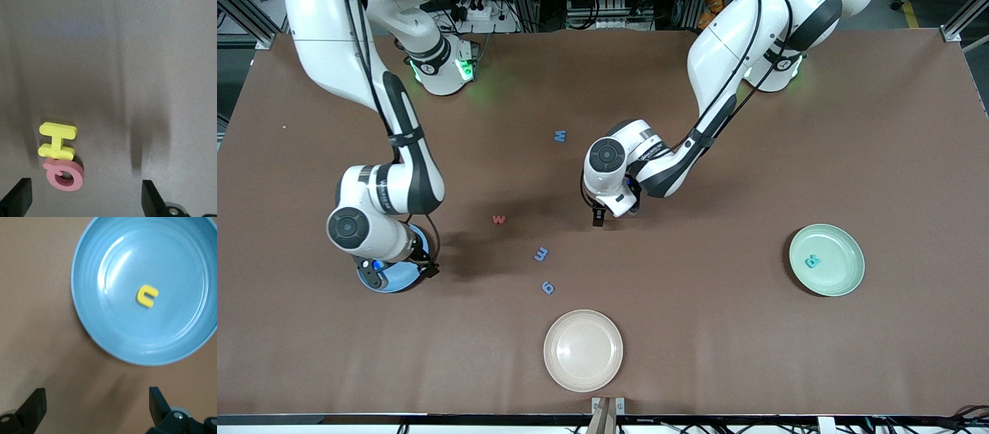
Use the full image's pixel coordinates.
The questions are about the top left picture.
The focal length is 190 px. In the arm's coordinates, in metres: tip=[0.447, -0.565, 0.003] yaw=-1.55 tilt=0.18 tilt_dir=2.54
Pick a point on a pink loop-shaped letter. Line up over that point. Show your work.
Pink loop-shaped letter: pixel (64, 175)
Where the gripper would land: (89, 182)
Gap right in the picture ≈ -0.022 m
Gap up in the picture ≈ 0.008 m
Picture right, in the arm's axes = (cos(yaw), sin(yaw)) = (cos(-1.55), sin(-1.55)) = (0.021, -1.000)
Picture up, in the arm's axes = (-sin(yaw), cos(yaw)) = (1.000, 0.021)
Move = gap right × picture right + gap up × picture up = -0.022 × (0.021, -1.000) + 0.008 × (1.000, 0.021) = (0.008, 0.022) m
Goal = tip + move = (0.447, -0.565) + (0.008, 0.022) = (0.455, -0.543) m
Distance to move = √(0.008² + 0.022²) = 0.023 m
Lined up before moving (within 0.02 m)? 0.023 ≥ 0.02, so no
